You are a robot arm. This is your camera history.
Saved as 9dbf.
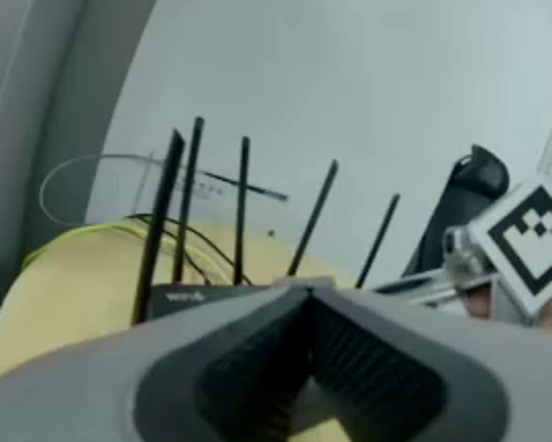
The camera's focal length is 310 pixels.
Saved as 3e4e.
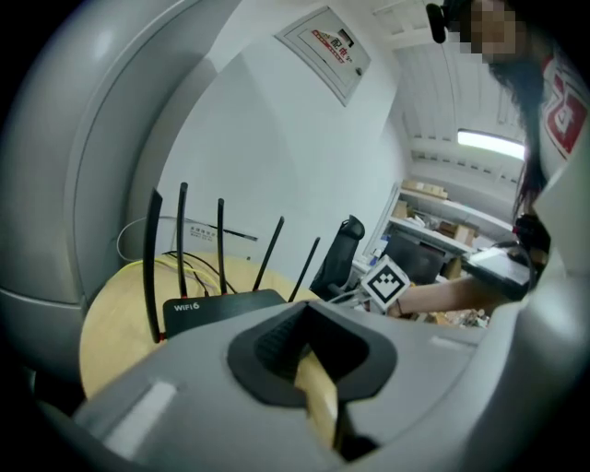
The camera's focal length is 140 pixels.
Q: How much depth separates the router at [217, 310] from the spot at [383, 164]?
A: 100.8 centimeters.
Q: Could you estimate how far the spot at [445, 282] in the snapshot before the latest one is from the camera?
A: 20.3 centimeters.
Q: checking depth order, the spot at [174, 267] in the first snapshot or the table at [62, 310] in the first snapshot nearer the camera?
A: The table at [62, 310] in the first snapshot.
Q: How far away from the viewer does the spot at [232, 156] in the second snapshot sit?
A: 39.4 centimeters.
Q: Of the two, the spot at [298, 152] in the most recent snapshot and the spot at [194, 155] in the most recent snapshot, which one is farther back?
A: The spot at [298, 152] in the most recent snapshot.
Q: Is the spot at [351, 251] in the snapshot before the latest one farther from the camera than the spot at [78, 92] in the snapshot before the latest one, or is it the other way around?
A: The spot at [351, 251] in the snapshot before the latest one.
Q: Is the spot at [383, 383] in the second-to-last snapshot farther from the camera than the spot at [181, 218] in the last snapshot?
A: No.
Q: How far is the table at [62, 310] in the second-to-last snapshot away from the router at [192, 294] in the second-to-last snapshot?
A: 13.3 centimeters.
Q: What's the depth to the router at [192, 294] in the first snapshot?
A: 33.3 centimeters.
